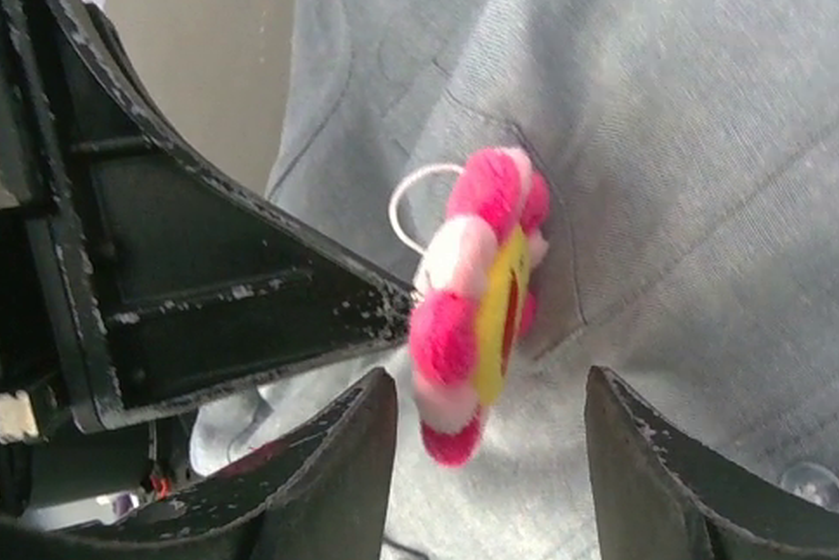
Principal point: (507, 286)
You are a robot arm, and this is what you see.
How far is the pale button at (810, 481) from the fingertips along the camera's axes (x right, y down, z forward)? Express x, y, z in cm as the signed offset from the fingertips to it.
=> [6.1, 1.6, -2.2]
